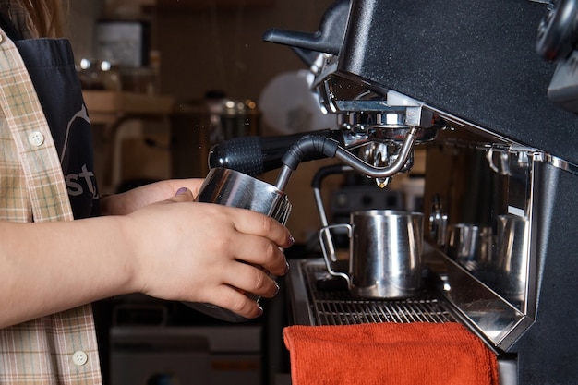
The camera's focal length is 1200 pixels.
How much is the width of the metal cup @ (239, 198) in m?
Approximately 0.082 metres.

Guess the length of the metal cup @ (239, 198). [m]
Approximately 0.130 metres.

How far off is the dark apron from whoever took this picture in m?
Approximately 1.224 metres.

